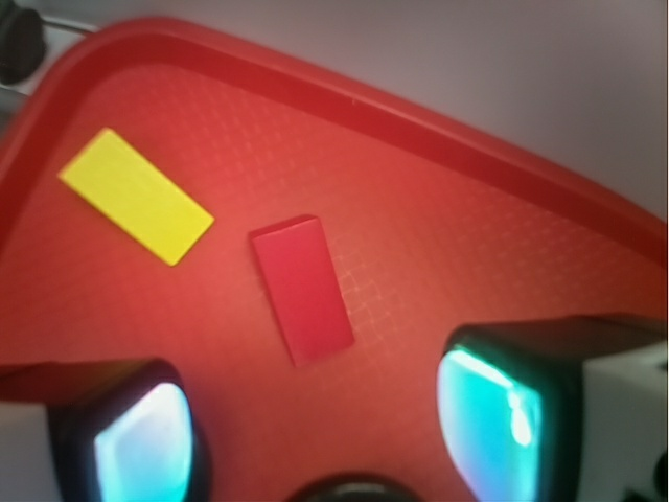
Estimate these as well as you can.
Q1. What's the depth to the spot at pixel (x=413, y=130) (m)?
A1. ~0.163 m

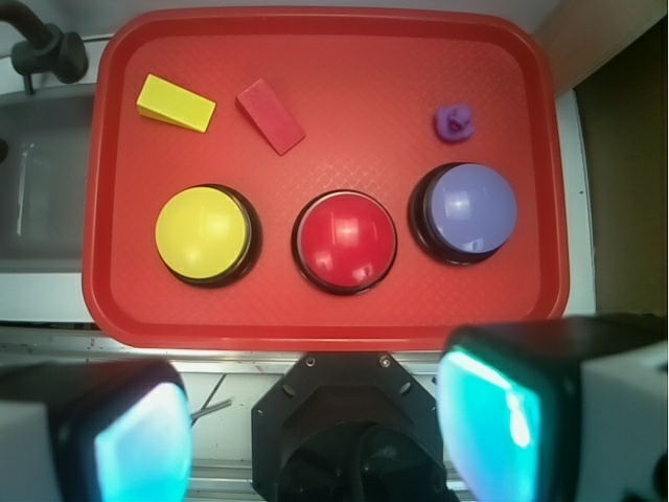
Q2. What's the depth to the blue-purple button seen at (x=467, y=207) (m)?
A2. ~0.258 m

